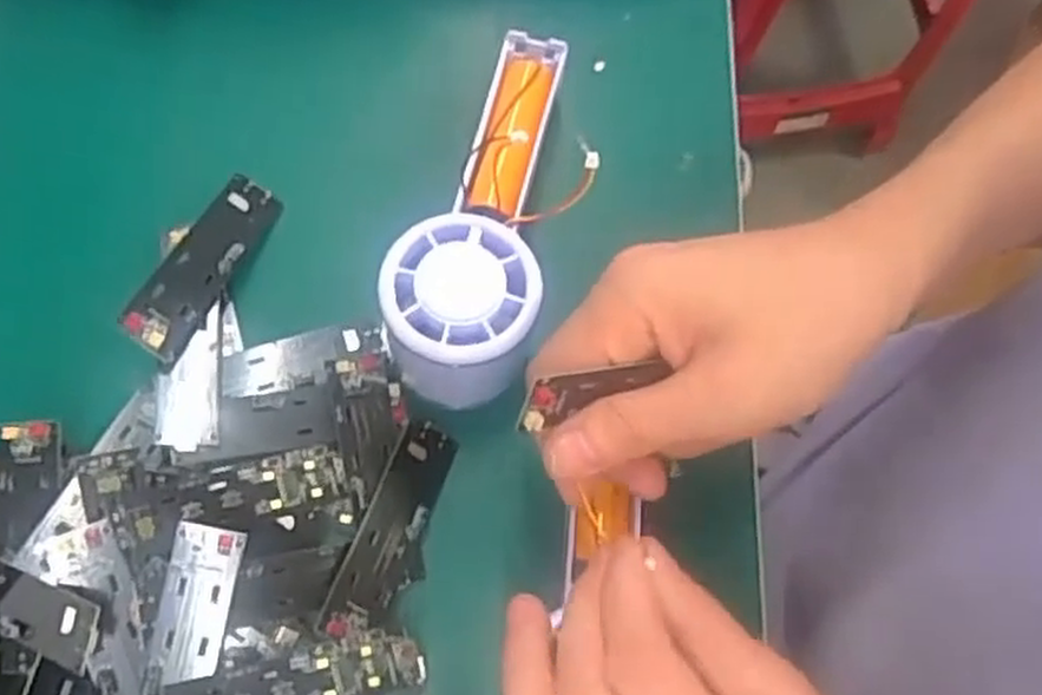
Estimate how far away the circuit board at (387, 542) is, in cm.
35.6
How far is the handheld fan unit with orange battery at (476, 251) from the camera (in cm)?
37.0
